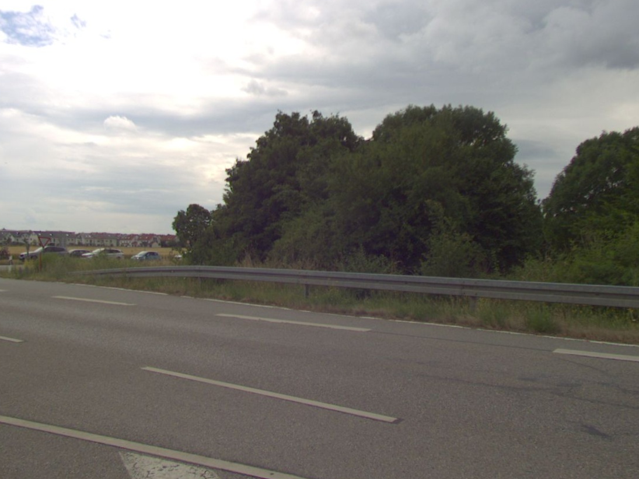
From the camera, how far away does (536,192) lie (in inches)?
1209

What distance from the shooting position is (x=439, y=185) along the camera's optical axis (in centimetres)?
1805

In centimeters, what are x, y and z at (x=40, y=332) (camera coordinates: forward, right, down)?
(906, -456, 149)

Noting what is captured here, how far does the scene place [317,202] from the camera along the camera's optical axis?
2304 cm

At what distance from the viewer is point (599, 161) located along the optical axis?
3348cm

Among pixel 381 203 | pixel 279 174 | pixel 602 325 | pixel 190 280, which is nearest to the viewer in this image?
pixel 602 325

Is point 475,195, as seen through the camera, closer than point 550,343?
No

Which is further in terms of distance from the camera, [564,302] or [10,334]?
[564,302]

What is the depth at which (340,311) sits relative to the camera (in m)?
11.8

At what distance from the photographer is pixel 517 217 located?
23616 mm

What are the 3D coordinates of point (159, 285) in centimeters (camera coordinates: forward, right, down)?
(1690, -476, 133)

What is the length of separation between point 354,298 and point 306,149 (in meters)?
21.6

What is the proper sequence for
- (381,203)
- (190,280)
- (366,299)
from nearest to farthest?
(366,299) < (190,280) < (381,203)

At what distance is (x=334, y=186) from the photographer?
19023 mm

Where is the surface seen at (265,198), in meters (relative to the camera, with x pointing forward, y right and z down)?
(30.81, -2.90, -2.16)

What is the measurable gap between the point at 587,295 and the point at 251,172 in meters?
23.0

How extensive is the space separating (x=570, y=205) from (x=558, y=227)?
4.56ft

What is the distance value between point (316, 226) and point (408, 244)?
296 centimetres

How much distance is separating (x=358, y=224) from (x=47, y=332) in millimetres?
12495

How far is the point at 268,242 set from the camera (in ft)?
92.2

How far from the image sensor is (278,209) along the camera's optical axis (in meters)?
29.1

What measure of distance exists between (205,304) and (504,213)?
1441cm
